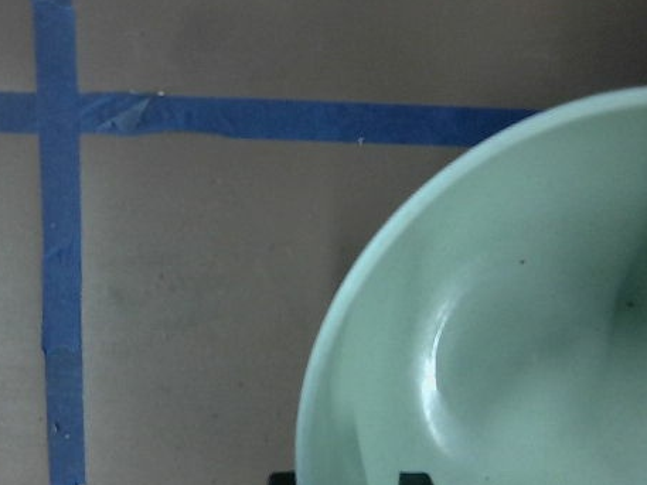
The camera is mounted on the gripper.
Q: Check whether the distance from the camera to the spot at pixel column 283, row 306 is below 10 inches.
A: yes
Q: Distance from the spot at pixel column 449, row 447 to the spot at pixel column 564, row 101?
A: Looks like 3.8 inches.
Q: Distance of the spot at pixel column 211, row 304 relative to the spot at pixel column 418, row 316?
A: It's about 2.2 inches.
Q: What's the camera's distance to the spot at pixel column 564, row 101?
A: 6.8 inches, roughly.
